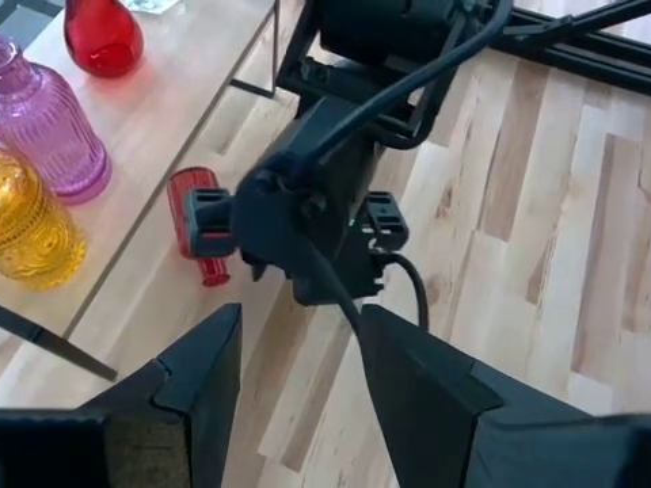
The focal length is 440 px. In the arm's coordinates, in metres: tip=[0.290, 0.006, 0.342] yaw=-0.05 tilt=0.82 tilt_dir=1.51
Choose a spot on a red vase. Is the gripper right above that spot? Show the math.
Red vase: pixel (103, 29)
Where the gripper would land: (276, 432)
Error right in the image ≈ -0.152 m
Error up in the image ≈ 0.310 m
Image right, in the arm's axes = (cos(yaw), sin(yaw)) = (cos(-0.05), sin(-0.05)) = (0.999, -0.050)
Image up, in the arm's axes = (-sin(yaw), cos(yaw)) = (0.050, 0.999)
Move = error right × image right + error up × image up = -0.152 × (0.999, -0.050) + 0.310 × (0.050, 0.999) = (-0.136, 0.317) m
Goal = tip + move = (0.290, 0.006) + (-0.136, 0.317) = (0.154, 0.323) m
Length of the move = √((-0.136)² + 0.317²) = 0.345 m
Lined up (within 0.02 m)? 0.345 ≥ 0.02, so no
